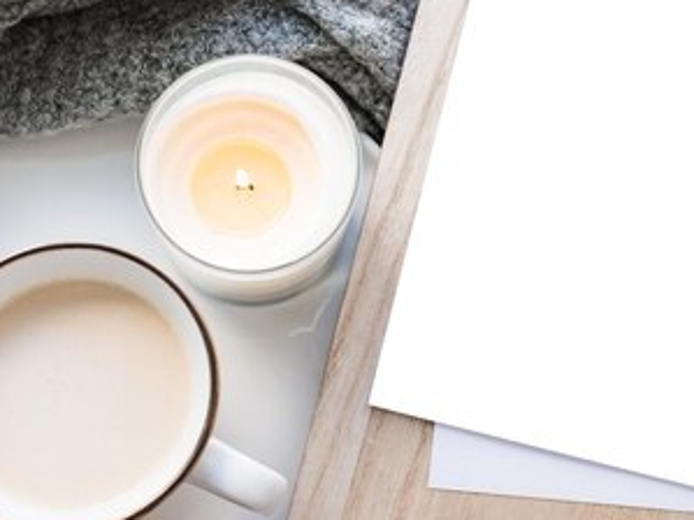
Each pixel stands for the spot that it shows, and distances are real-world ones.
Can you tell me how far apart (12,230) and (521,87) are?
26 centimetres

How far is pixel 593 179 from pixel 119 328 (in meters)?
0.24

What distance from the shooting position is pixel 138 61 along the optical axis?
26.6 inches

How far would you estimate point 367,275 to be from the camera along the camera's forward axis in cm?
67

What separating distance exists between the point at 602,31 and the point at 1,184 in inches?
12.0

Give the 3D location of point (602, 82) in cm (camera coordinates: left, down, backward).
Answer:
(-12, -9, -68)

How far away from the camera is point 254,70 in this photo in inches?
25.4

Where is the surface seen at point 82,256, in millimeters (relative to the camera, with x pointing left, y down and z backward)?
(116, -2, -613)

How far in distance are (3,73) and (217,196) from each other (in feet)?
0.42

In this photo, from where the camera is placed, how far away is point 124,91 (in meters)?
0.67

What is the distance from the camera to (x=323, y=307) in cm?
68

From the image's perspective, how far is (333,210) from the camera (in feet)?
2.06

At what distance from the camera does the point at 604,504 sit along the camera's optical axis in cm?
67

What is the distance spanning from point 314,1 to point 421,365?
18cm

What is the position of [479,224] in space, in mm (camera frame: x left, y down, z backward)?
(-64, -17, -672)

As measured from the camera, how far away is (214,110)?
2.12ft

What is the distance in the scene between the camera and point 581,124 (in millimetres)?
678

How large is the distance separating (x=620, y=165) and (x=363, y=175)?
0.13 m
